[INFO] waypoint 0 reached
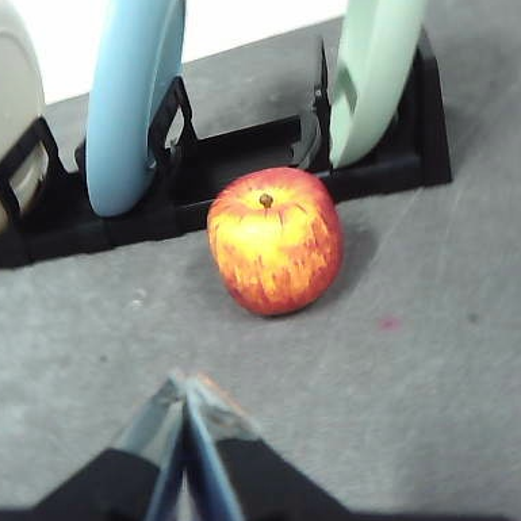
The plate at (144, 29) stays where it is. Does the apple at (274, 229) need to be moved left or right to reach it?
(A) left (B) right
A
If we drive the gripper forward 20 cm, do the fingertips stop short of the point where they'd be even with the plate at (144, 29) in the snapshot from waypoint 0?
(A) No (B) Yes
B
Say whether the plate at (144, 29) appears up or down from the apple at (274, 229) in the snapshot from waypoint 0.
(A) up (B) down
A
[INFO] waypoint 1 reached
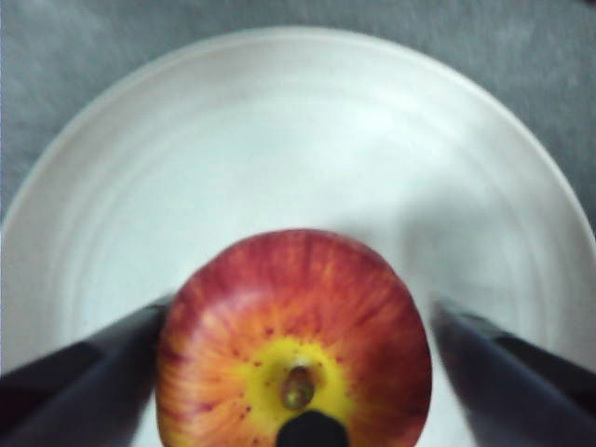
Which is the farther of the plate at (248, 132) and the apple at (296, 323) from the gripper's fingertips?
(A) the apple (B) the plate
B
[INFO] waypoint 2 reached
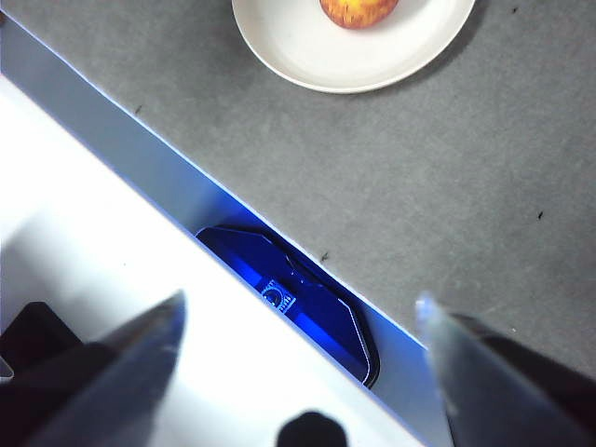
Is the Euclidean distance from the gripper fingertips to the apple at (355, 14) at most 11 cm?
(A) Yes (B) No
B
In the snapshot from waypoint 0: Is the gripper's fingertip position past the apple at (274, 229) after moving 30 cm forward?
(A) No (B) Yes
B
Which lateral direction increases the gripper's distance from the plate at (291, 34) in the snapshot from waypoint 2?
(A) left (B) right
B
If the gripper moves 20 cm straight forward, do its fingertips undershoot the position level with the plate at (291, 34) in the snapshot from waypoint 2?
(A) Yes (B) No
A
